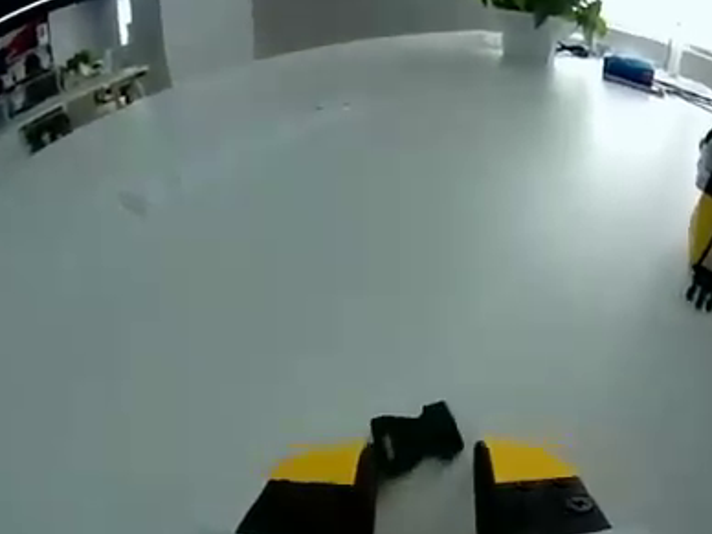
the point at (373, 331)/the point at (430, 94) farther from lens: The point at (430, 94).
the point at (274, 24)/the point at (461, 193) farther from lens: The point at (274, 24).
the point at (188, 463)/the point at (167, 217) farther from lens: The point at (167, 217).
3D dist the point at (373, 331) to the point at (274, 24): 3.874 m.
